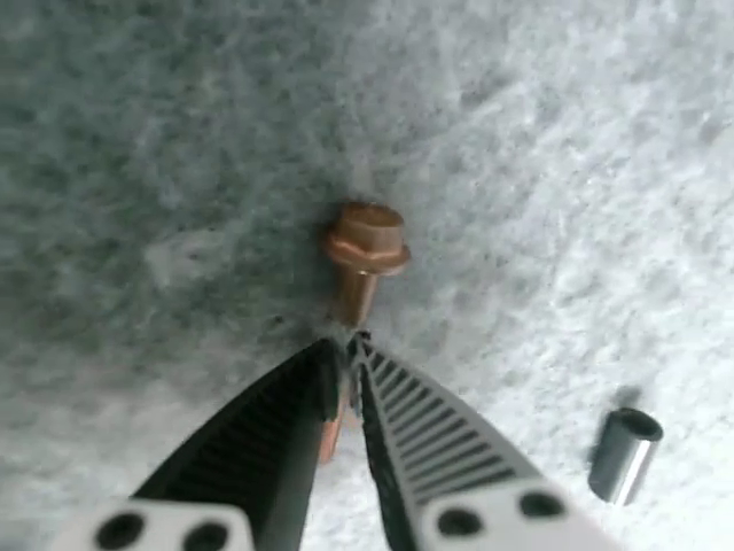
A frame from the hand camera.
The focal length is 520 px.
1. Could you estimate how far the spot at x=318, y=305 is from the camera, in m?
~0.131 m
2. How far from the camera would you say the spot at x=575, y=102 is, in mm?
~125 mm
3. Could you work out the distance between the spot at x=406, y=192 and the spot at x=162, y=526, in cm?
~8.4 cm
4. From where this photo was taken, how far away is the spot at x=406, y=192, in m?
~0.123 m
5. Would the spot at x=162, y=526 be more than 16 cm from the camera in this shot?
no
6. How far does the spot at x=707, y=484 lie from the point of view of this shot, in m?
~0.226 m
